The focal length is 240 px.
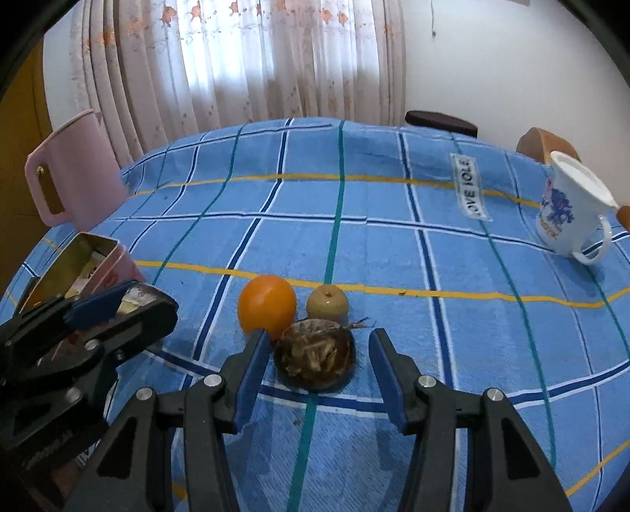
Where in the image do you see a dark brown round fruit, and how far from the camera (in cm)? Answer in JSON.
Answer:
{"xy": [315, 360], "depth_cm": 10.8}

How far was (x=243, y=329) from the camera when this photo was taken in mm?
136

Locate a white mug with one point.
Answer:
(573, 212)

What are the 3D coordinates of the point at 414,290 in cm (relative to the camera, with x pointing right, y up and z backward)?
(6.7, -1.3, -15.9)

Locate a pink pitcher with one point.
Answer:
[73, 173]

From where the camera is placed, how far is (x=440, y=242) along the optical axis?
191mm

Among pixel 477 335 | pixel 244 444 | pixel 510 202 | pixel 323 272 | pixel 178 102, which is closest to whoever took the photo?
pixel 244 444

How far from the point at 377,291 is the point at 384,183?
15.3 centimetres

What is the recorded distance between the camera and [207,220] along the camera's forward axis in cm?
24.3

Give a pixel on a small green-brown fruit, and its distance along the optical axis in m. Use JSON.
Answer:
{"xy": [327, 302], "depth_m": 0.135}

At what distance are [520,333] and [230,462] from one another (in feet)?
0.65

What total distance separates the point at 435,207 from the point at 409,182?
4.8 cm

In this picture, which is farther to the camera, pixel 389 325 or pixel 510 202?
pixel 510 202

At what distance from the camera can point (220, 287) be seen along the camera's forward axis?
173 mm

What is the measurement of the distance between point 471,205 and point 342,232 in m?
0.16

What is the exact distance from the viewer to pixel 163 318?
0.324ft

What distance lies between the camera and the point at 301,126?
28.7cm

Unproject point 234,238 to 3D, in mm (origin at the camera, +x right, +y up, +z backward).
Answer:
(-77, 31, -214)

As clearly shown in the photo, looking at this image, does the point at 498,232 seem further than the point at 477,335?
Yes

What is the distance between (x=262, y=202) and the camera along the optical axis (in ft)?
0.84

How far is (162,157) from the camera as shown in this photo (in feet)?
1.10
